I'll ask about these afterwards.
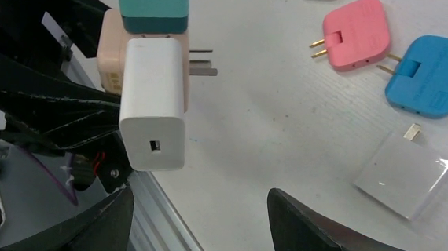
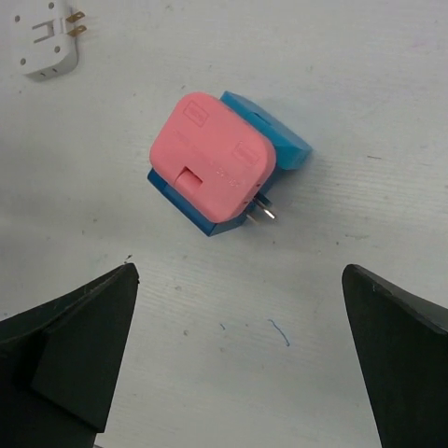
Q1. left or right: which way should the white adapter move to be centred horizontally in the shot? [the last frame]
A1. Right.

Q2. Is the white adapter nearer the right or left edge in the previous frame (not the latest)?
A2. Left.

